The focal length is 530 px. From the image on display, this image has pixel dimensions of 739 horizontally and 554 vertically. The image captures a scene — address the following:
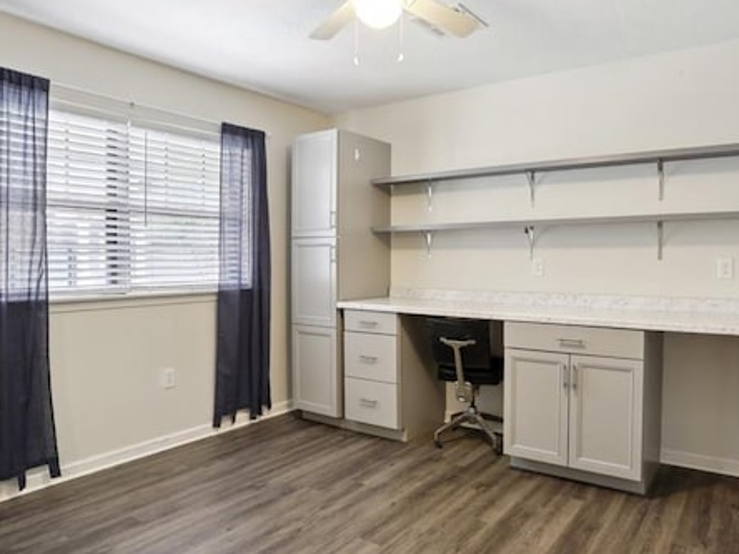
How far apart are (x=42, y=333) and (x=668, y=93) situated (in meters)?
3.60

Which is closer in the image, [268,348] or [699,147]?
[699,147]

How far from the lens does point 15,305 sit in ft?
9.16

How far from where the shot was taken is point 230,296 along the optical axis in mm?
3719

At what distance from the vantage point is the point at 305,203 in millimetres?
3911

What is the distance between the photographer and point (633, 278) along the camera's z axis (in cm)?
301

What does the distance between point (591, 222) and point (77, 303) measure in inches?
113

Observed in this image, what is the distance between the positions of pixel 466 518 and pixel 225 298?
2.12m

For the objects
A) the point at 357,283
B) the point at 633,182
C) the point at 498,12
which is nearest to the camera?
the point at 498,12

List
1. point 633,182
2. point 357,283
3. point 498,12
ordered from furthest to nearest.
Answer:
point 357,283 → point 633,182 → point 498,12

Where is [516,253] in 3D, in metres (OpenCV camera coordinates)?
(0.99, -0.16, 3.48)

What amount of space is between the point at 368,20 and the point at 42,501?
2705 mm

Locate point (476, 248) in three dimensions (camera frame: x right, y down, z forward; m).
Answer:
(0.76, -0.20, 3.67)

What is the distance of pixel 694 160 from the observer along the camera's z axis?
110 inches

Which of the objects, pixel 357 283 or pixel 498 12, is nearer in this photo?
pixel 498 12

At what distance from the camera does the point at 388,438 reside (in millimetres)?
3523

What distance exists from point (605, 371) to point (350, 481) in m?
1.45

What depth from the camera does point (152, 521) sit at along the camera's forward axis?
2559mm

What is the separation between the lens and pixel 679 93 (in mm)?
2855

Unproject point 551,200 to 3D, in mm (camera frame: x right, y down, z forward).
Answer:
(1179, -494, 3327)

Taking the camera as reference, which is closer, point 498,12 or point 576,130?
point 498,12

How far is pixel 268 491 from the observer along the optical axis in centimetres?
281

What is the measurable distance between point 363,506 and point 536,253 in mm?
1858
